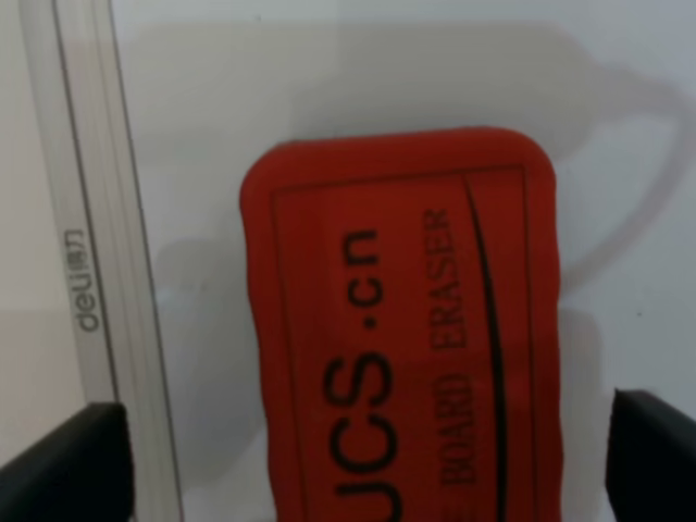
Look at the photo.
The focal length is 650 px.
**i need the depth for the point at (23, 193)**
From where the picture was taken, the point at (23, 193) is about 5.2 inches away.

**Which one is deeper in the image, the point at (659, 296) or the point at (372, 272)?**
Depth comparison of the point at (372, 272) and the point at (659, 296): the farther is the point at (659, 296).

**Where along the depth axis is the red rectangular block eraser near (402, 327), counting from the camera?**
The distance from the camera to the red rectangular block eraser near (402, 327) is 4.7 inches.

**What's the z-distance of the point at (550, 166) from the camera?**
The camera sees the point at (550, 166) at a depth of 4.6 inches.

